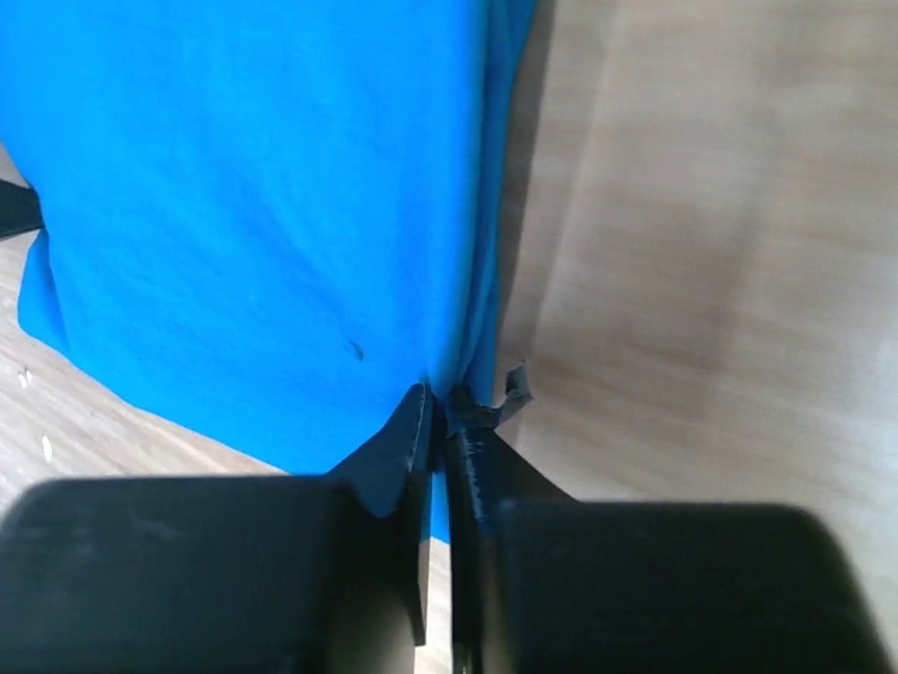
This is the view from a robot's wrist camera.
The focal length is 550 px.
Question: Is the blue cloth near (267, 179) located at the right of the gripper, in this picture? (Y/N)
Answer: N.

Question: fingertips to the blue cloth, forward component along the gripper's axis only? Tell me briefly.
Answer: Looks like 5.7 cm.

